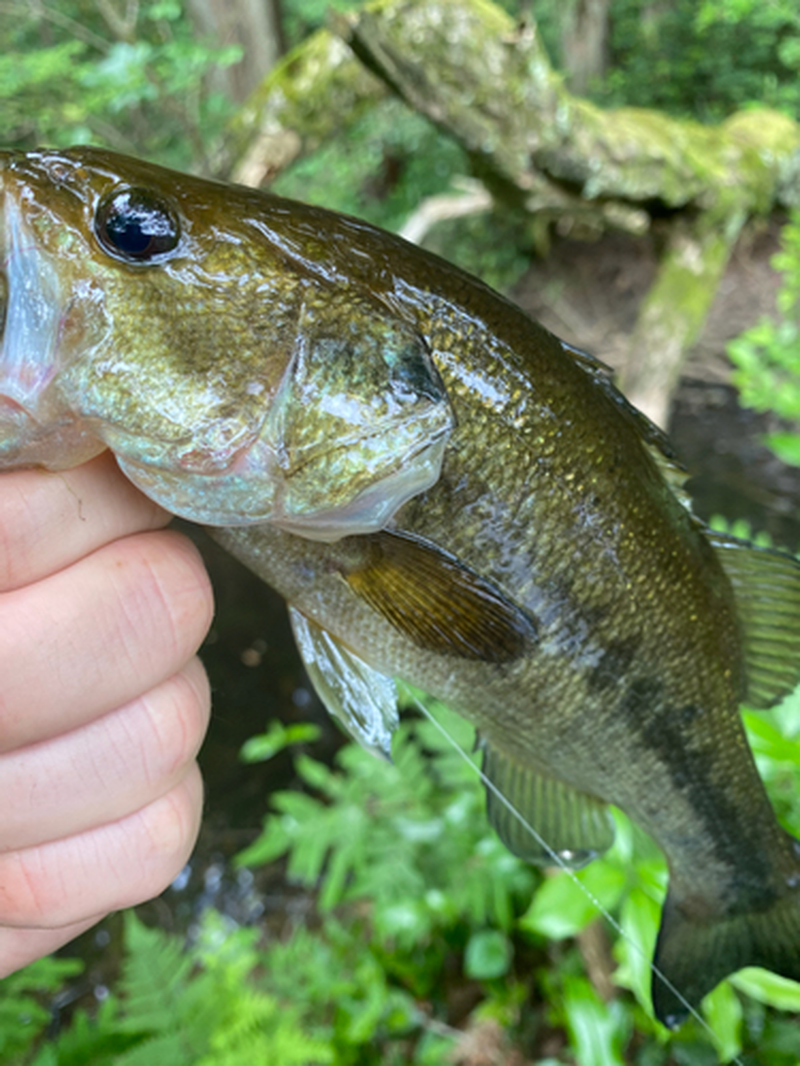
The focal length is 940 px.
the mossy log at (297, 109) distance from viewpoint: 207 cm
